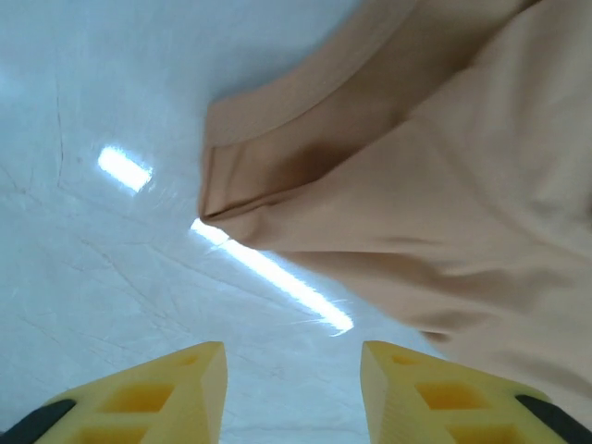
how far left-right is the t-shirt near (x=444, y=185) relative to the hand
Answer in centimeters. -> 5.2 centimeters right
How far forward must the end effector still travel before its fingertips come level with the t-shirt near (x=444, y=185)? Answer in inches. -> Approx. 1.9 inches
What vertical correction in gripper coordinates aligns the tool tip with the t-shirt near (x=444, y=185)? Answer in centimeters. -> 3.0 centimeters up
